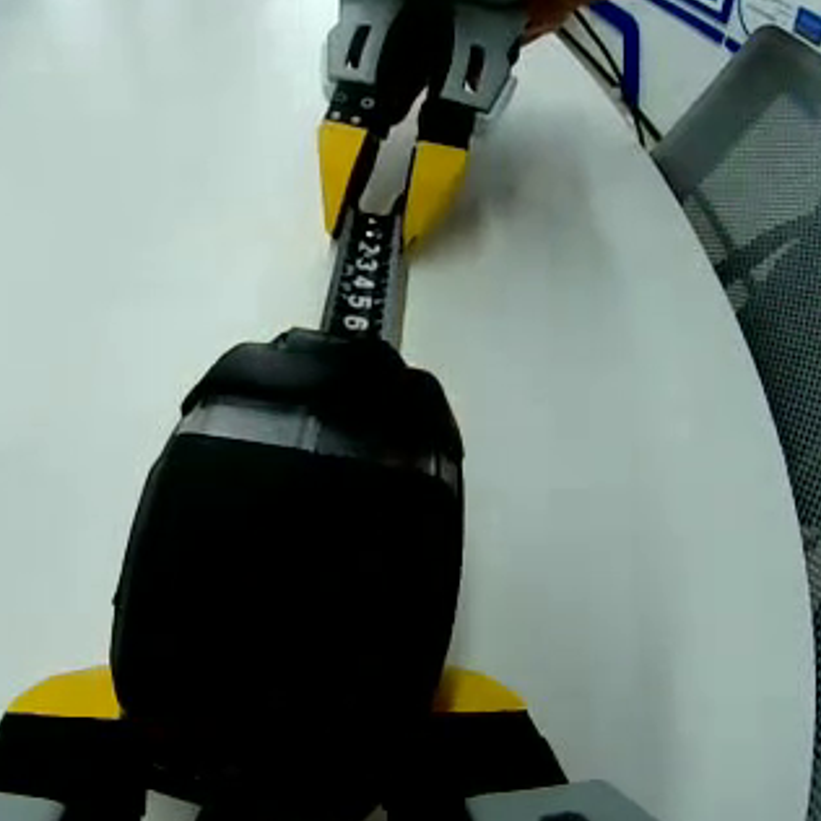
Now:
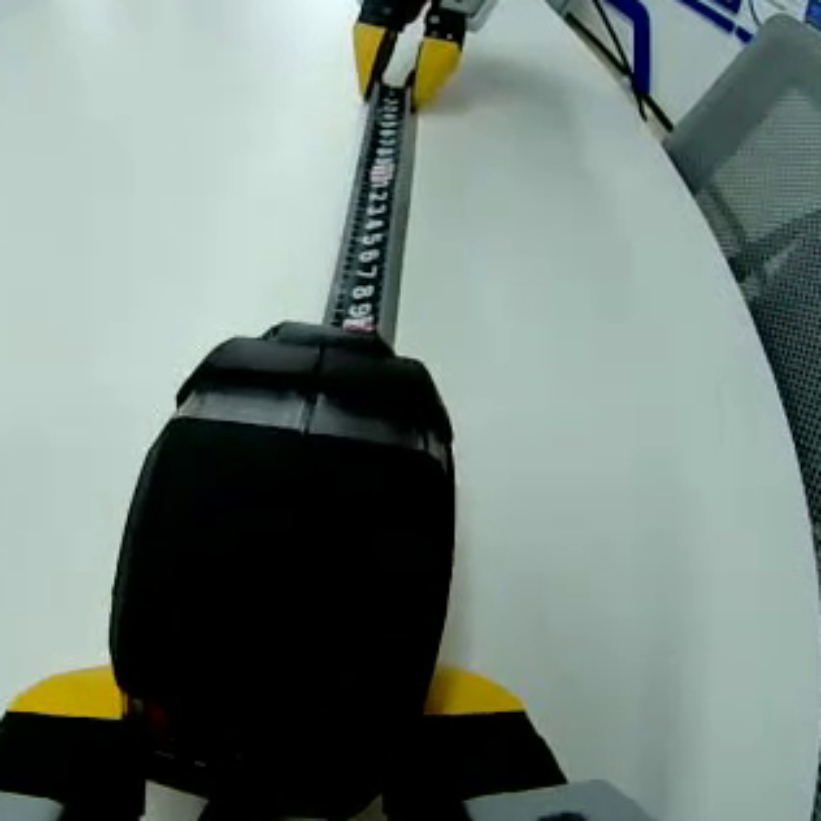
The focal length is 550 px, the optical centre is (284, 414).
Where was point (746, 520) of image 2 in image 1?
[738, 523]
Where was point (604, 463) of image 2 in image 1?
[596, 468]
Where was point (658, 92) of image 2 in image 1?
[647, 102]
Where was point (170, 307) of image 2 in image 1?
[167, 315]
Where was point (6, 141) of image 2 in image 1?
[3, 150]
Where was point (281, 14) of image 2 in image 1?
[276, 27]
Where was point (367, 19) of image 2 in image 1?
moved
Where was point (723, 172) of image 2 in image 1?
[710, 180]
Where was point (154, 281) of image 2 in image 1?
[151, 290]
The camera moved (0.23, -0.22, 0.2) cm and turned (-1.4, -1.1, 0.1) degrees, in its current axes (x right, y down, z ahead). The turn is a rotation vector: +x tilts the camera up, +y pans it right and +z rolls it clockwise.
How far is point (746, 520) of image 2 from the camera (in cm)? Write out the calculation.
Match in image 1: (738, 523)
Lens distortion: too large to triangulate
Depth by eye ≈ 13.9 cm
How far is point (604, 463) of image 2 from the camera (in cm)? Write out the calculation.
Match in image 1: (596, 468)
Lens distortion: too large to triangulate
Depth by eye ≈ 15.5 cm
